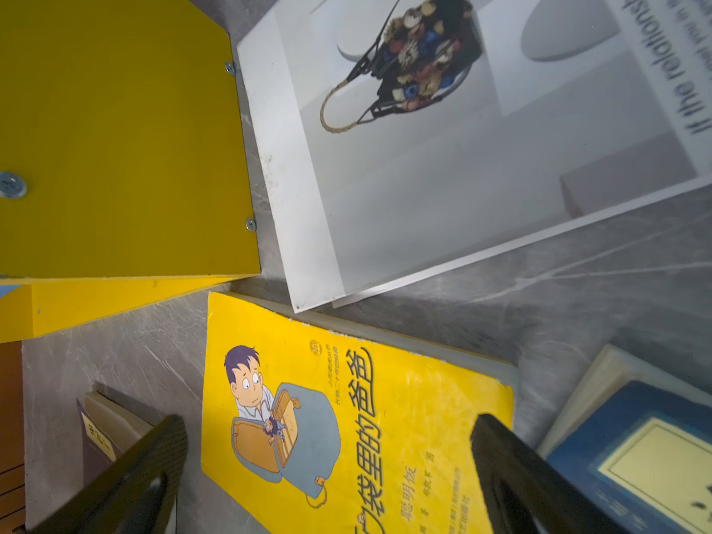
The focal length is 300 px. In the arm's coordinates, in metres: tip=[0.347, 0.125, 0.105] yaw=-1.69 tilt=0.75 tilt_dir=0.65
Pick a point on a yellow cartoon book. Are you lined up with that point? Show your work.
Yellow cartoon book: at (342, 406)
Going straight down, the gripper lands at: (397, 371)
Gap right in the picture ≈ -0.035 m
Gap up in the picture ≈ -0.025 m
Picture right, in the arm's axes = (cos(yaw), sin(yaw)) = (cos(-1.69), sin(-1.69)) = (-0.119, -0.993)
Picture up, in the arm's axes = (-sin(yaw), cos(yaw)) = (0.993, -0.119)
Move = gap right × picture right + gap up × picture up = -0.035 × (-0.119, -0.993) + (-0.025) × (0.993, -0.119) = (-0.021, 0.038) m
Goal = tip + move = (0.347, 0.125) + (-0.021, 0.038) = (0.326, 0.163) m
Distance to move = √((-0.021)² + 0.038²) = 0.043 m
Lined up (within 0.02 m)? 0.043 ≥ 0.02, so no
